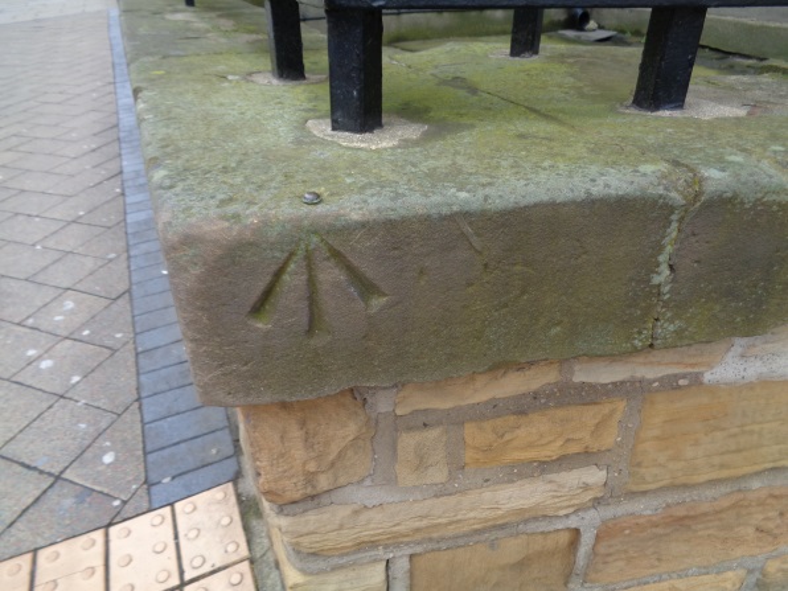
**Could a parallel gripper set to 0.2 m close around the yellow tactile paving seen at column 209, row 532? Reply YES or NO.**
YES

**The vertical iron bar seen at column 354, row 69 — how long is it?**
16.7 cm

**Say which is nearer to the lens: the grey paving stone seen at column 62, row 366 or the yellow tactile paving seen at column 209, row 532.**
the yellow tactile paving

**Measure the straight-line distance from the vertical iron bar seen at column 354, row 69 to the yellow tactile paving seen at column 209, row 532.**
94.1 cm

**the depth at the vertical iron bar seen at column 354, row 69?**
118.8 cm

